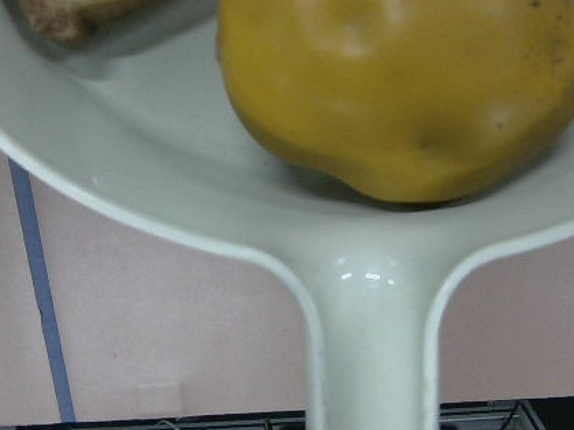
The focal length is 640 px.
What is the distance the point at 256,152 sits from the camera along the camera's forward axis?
0.624 feet

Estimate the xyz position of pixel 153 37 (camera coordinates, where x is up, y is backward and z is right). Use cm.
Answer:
(5.2, -19.2, -3.9)

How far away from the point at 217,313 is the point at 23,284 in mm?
125

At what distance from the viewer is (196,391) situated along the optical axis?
0.45m

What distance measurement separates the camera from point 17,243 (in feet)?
1.34

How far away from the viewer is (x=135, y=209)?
0.485ft

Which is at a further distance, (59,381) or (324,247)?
(59,381)

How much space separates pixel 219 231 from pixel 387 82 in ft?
0.17

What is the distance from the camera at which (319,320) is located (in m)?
0.14

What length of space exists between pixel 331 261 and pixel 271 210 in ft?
0.08

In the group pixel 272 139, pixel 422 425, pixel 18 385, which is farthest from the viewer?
pixel 18 385

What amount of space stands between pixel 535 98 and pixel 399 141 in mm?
33

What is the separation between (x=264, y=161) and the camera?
0.19 meters

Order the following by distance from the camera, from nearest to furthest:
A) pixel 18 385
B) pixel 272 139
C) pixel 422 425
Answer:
pixel 422 425 → pixel 272 139 → pixel 18 385

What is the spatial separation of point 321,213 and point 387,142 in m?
0.03

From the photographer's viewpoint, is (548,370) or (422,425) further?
(548,370)

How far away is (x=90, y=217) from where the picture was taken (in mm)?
404

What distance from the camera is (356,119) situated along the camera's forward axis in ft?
0.47

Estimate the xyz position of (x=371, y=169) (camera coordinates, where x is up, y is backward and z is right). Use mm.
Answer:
(11, -152, 20)

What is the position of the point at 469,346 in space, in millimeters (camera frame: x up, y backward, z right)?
(-95, -449, 132)

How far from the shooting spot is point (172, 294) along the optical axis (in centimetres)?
42.5
